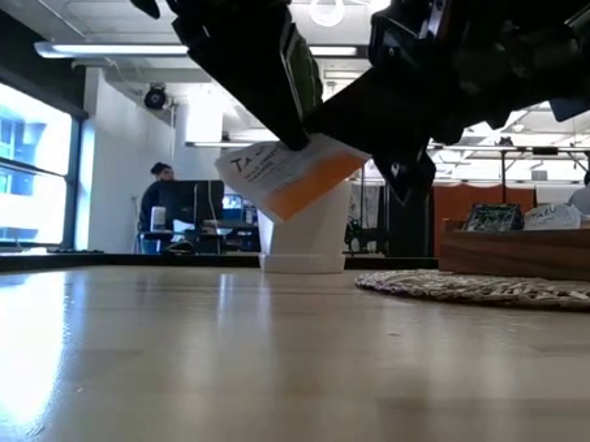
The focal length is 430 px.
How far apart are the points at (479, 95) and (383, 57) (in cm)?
6.7
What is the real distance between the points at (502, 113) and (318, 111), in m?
0.134
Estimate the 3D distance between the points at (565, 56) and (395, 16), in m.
0.122
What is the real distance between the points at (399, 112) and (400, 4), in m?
0.099
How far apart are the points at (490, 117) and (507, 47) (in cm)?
4.8
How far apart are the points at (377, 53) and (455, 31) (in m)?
0.097
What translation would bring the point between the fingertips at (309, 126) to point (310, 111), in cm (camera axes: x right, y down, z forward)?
0.1, -0.8, -0.6
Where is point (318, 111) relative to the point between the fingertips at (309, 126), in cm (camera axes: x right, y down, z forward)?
0.6, -0.8, -0.7
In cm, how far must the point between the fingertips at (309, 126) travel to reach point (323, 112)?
1.4
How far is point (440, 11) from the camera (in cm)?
23.7
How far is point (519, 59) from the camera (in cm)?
28.2
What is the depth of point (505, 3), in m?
0.302
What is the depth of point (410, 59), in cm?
25.3
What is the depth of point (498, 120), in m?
0.305
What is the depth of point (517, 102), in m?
0.297
